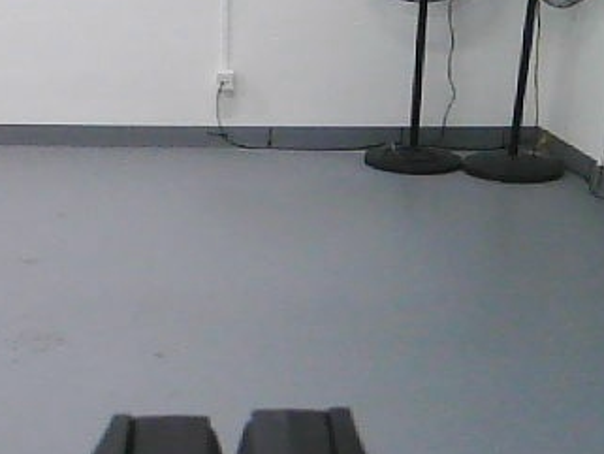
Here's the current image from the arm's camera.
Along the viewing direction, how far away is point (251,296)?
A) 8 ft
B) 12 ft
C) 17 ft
A) 8 ft
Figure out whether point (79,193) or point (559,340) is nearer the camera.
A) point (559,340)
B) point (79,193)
A) point (559,340)
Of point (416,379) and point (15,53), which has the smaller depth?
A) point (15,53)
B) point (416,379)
B) point (416,379)
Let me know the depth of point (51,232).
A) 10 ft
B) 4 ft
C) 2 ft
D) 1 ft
A) 10 ft
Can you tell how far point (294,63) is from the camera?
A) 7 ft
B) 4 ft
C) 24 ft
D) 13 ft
D) 13 ft
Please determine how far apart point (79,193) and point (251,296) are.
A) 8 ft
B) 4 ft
B) 4 ft
